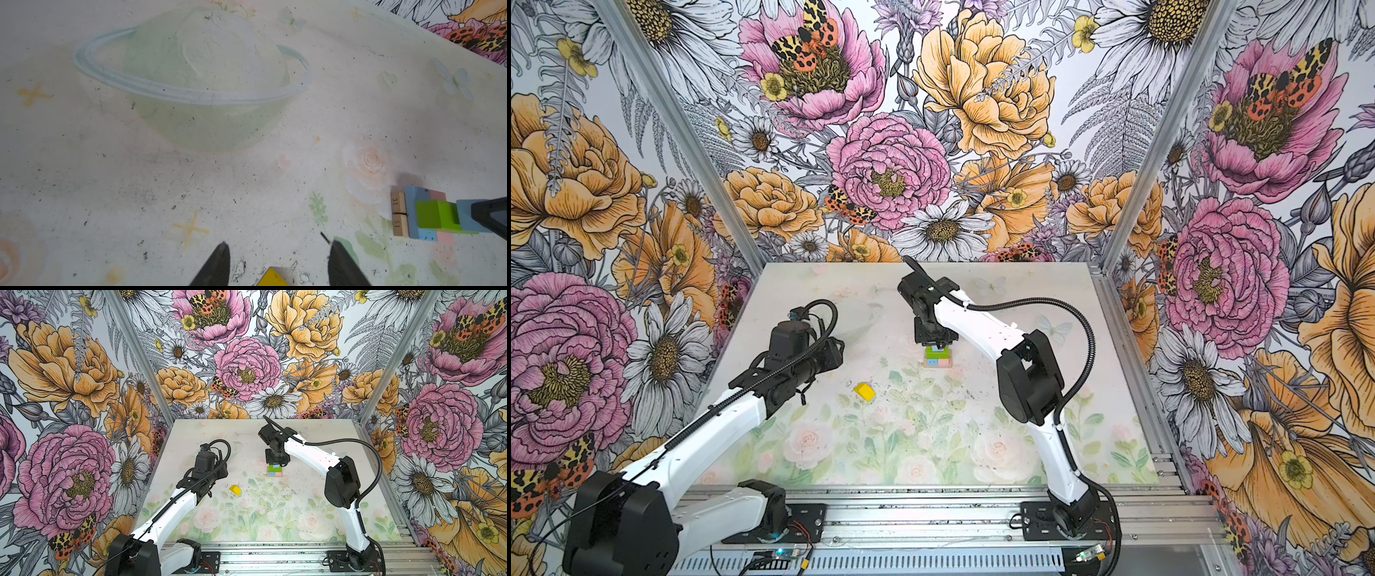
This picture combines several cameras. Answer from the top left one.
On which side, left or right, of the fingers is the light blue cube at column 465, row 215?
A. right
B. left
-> A
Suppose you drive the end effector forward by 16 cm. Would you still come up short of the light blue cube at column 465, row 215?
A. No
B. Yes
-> A
